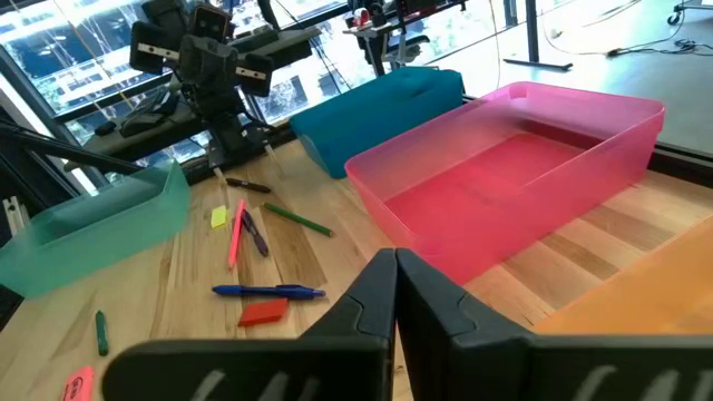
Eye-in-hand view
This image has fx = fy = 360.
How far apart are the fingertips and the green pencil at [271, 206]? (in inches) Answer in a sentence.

From the end effector fingertips to the green pencil at [271, 206] it is 17.0 inches.

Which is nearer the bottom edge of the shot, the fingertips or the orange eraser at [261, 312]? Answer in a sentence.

The orange eraser at [261, 312] is nearer the bottom of the shot than the fingertips.

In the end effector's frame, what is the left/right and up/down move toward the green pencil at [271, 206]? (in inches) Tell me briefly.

Shift 5.7 inches left and 5.2 inches down.

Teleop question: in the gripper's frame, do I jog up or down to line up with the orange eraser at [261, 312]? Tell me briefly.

The gripper should go down.

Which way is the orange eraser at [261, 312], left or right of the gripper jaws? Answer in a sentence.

Horizontally, the orange eraser at [261, 312] is offset from the gripper to the left.

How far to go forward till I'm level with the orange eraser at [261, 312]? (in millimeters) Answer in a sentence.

Projected onto the approach axis, the distance from the fingertips to the orange eraser at [261, 312] comes to 188 millimeters.

